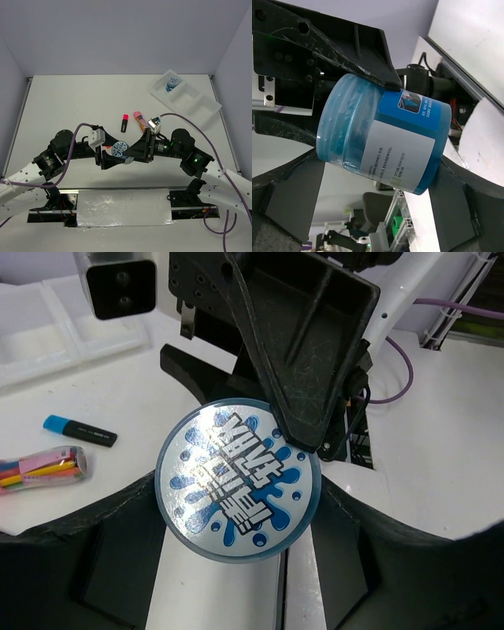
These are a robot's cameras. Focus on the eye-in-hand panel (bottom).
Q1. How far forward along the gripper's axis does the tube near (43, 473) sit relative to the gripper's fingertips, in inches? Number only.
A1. 5.1

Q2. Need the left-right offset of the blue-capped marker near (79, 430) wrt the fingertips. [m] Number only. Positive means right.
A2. -0.247

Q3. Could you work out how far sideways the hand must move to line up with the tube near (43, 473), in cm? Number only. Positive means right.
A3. -25.3

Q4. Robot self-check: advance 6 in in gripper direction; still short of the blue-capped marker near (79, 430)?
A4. yes

